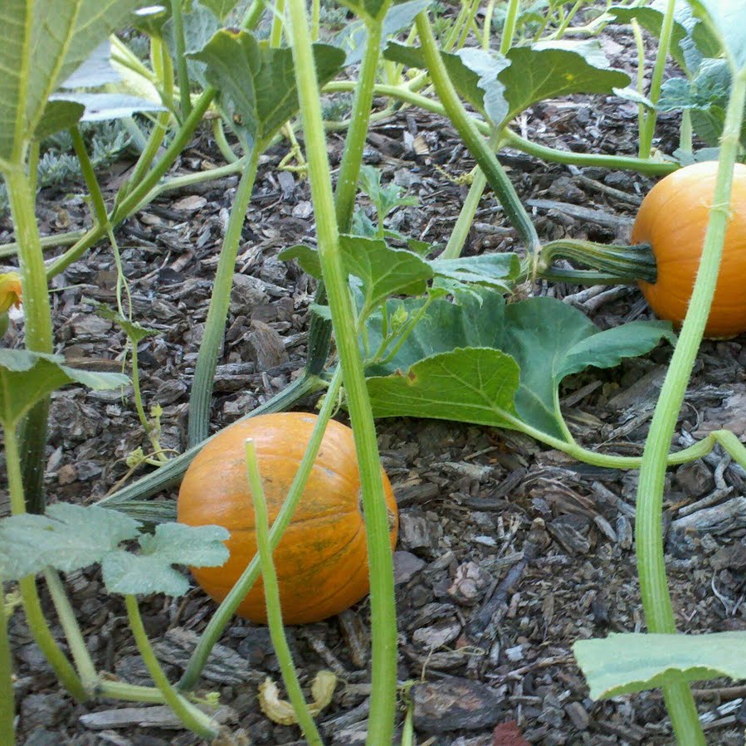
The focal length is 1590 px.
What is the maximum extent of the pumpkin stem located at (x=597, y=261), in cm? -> Somewhere around 11.9 centimetres.
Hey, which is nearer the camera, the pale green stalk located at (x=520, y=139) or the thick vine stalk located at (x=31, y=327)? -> The closer one is the thick vine stalk.
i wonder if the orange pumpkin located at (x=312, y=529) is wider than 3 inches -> Yes.
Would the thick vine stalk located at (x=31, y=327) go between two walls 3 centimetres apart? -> Yes.
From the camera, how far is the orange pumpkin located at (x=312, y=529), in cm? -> Around 129.2 centimetres.
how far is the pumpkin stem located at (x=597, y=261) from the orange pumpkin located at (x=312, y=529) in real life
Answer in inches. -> Close to 18.3 inches.
